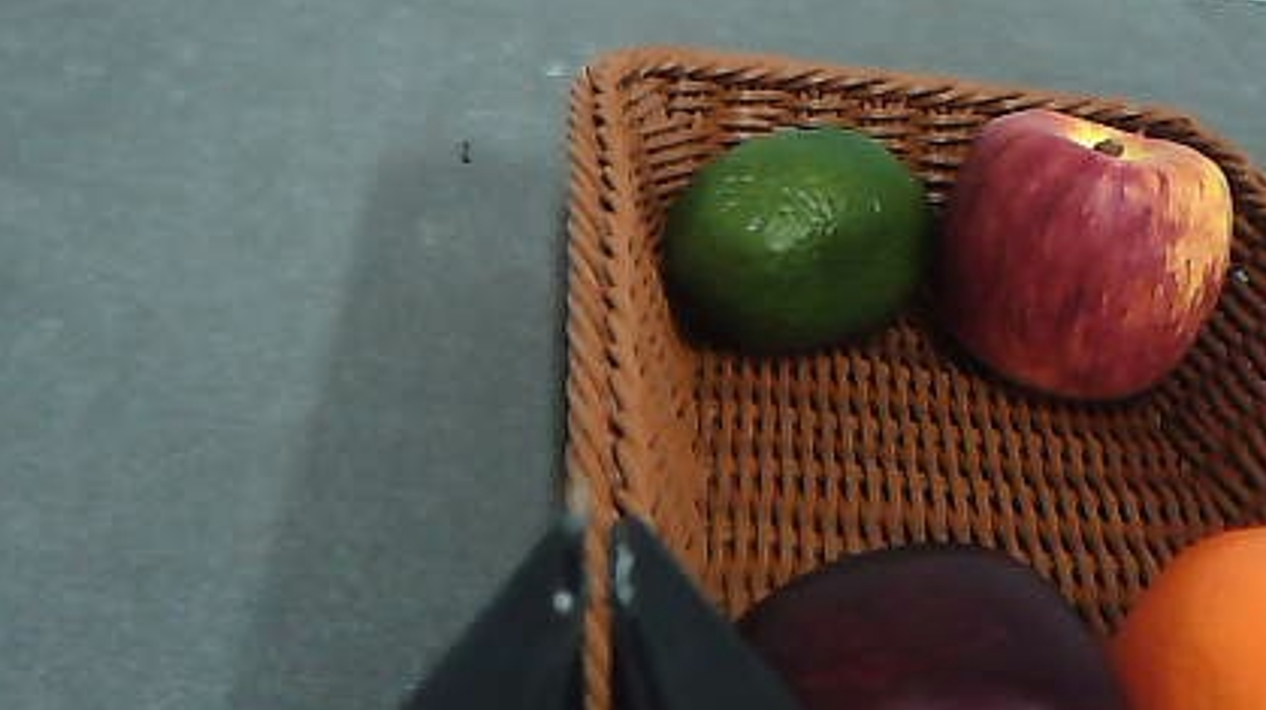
[request] How much jaw opening does the green fruit require? Tell me briefly.
[reply] Side to side, the width of the green fruit is about 6.9 centimetres.
[request] Looking at this photo, what's the depth of the red-yellow apple at (1086, 234)? Tell me briefly.
[reply] The red-yellow apple at (1086, 234) has a depth from the camera of 33.5 centimetres.
